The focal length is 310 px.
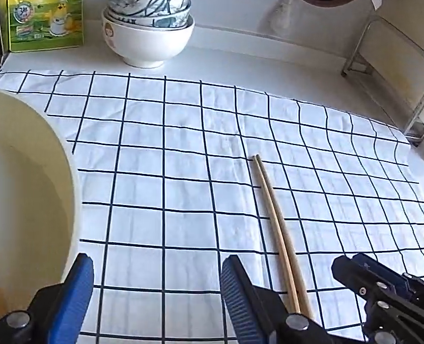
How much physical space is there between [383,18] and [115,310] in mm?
651

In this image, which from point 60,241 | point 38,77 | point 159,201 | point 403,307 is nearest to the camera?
point 403,307

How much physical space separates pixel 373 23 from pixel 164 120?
49.1cm

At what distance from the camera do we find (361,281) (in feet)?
0.592

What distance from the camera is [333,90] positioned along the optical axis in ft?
1.837

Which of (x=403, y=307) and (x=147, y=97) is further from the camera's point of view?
(x=147, y=97)

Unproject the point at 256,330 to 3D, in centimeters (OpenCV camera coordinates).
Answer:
(1.4, 4.3, 7.8)

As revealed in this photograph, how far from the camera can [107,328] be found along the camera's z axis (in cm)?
19.3

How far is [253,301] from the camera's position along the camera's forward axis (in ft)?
0.292

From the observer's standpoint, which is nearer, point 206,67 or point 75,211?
point 75,211

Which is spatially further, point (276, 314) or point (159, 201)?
point (159, 201)

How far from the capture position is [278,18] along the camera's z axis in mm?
516

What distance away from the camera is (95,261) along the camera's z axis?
8.90 inches

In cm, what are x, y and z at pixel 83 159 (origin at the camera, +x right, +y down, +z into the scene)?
(-12.8, -1.4, 29.2)

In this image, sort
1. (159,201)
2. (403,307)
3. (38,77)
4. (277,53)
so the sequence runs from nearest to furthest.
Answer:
(403,307) < (159,201) < (38,77) < (277,53)

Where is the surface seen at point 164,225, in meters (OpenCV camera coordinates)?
(-0.041, 0.046, 0.266)

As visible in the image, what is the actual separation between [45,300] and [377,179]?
1.423ft

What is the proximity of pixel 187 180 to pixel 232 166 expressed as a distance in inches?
2.29

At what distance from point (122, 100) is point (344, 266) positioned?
0.985ft

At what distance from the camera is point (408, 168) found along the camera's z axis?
451mm

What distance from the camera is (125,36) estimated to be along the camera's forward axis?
0.370m

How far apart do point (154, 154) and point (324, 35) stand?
1.522 ft

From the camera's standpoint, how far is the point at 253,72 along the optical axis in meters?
0.515
